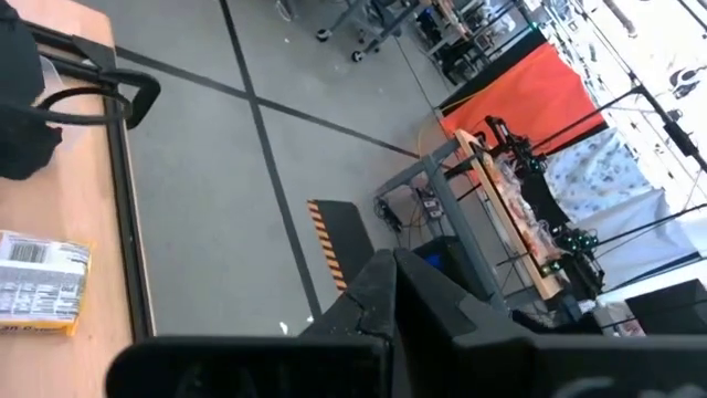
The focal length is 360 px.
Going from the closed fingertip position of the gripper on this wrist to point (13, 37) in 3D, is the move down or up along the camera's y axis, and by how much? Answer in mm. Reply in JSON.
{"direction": "up", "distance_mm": 129}

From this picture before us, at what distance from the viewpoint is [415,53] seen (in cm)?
589.1

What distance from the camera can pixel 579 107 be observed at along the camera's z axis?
11.940ft

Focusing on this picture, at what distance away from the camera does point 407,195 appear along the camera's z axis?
2.99m

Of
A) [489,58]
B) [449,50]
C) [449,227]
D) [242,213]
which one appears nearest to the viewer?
[242,213]

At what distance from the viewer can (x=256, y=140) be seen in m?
2.16

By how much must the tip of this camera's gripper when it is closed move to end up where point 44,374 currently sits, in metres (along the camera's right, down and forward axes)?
(-0.352, 0.171, 0.281)

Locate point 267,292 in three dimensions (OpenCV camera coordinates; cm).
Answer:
(-40.8, 42.6, 168.1)

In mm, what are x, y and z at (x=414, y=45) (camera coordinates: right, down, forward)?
(1017, -2624, 5977)

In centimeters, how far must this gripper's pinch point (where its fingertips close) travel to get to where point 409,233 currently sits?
280.3

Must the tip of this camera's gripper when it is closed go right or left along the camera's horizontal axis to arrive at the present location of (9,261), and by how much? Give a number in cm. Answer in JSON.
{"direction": "left", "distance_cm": 38.8}

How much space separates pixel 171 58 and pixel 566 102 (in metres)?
3.72

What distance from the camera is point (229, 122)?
2.07m

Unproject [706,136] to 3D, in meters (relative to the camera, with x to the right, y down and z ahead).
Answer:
(3.070, -0.571, 3.082)

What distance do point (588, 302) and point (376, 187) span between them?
169.5 centimetres

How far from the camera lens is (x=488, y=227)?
9.603ft

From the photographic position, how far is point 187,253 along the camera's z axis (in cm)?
148.6

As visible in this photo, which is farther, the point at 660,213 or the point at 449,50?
the point at 449,50

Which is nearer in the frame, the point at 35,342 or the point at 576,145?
the point at 35,342

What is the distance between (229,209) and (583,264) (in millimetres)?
2282

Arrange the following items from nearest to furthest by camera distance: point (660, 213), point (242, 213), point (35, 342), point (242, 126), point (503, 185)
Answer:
point (35, 342) < point (242, 213) < point (242, 126) < point (503, 185) < point (660, 213)

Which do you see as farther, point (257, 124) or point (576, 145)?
point (576, 145)

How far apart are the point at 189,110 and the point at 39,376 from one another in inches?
67.97

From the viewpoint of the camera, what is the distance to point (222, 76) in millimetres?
2218

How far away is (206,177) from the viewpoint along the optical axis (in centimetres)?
174.8

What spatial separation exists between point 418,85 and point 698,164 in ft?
11.70

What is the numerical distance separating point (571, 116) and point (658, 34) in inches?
38.56
